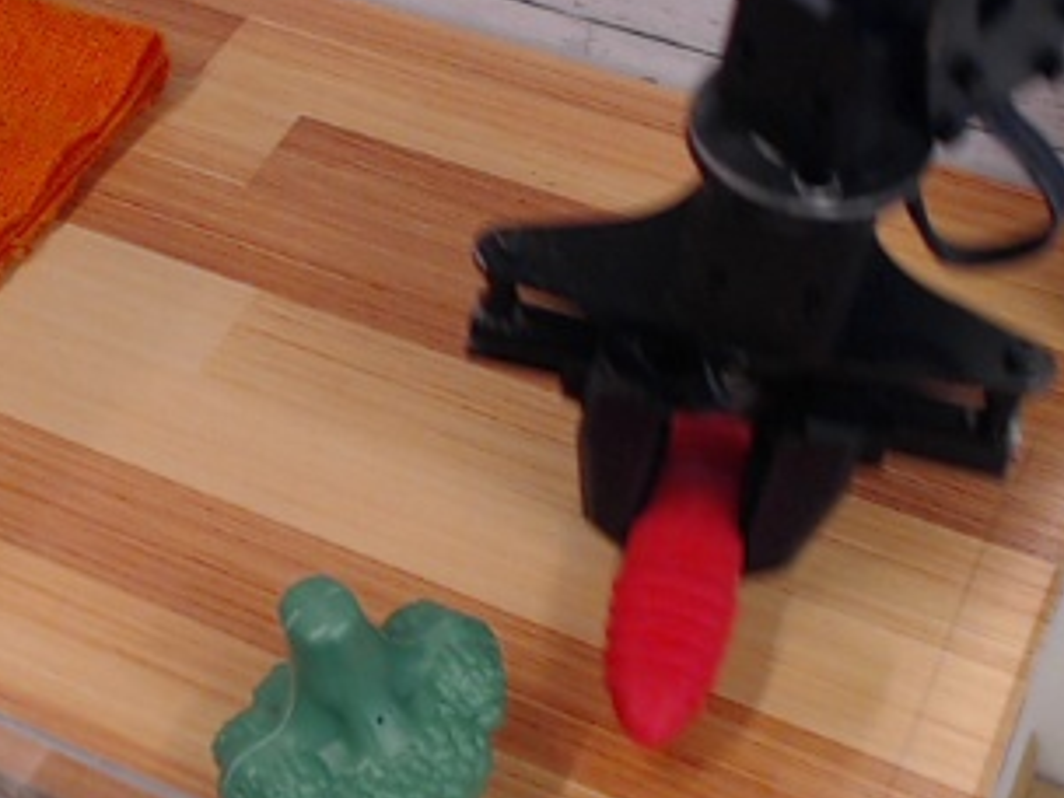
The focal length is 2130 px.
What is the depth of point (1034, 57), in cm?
33.7
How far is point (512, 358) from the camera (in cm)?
41.1
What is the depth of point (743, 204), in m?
0.356
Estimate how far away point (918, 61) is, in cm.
32.8
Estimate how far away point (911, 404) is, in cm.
39.4
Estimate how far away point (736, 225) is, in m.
0.360
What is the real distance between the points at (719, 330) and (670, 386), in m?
0.027
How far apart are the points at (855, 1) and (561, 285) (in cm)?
8.6
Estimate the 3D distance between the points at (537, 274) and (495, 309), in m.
0.019
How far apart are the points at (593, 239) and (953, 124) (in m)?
0.080
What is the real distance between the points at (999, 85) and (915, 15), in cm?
2.6
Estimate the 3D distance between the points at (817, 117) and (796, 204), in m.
0.015
